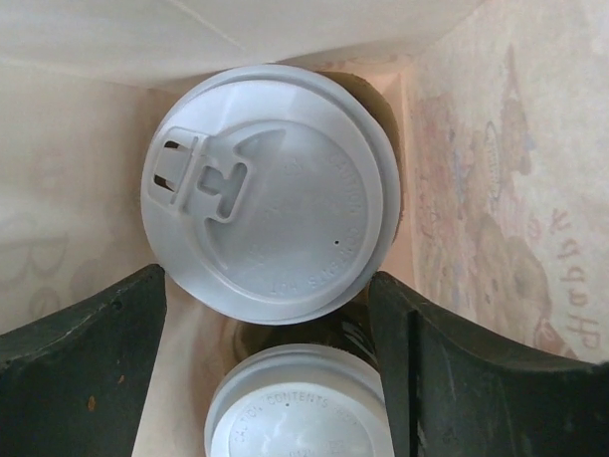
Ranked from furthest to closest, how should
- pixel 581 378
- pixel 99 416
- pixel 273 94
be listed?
pixel 273 94 > pixel 99 416 > pixel 581 378

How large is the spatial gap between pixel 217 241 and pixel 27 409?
78mm

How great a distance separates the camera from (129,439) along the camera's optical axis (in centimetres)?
11.4

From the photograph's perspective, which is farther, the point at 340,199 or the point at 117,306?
the point at 340,199

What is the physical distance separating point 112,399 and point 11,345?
0.108 feet

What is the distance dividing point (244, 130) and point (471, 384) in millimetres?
95

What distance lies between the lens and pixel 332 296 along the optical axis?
137 mm

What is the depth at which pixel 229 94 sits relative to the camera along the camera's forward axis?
0.424 feet

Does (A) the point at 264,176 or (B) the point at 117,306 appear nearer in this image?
(B) the point at 117,306

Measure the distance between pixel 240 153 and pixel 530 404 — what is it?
0.337ft

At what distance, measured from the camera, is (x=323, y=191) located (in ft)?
0.44

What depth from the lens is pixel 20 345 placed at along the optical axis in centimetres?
7.7

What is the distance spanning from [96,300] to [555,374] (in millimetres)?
100

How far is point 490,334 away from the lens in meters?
0.09

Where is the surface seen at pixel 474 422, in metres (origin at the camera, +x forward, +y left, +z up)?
(0.067, -0.026, -0.030)

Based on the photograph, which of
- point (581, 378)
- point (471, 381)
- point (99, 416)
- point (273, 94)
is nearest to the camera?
point (581, 378)

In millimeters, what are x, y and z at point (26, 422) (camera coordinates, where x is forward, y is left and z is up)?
(68, 46, -32)

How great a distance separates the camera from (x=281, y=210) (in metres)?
0.14

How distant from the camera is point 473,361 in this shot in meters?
0.07

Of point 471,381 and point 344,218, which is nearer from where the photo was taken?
point 471,381

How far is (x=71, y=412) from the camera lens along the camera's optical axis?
8.2 centimetres

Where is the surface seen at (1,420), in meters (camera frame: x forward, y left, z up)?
(0.062, 0.046, -0.029)

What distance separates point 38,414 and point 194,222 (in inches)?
3.02
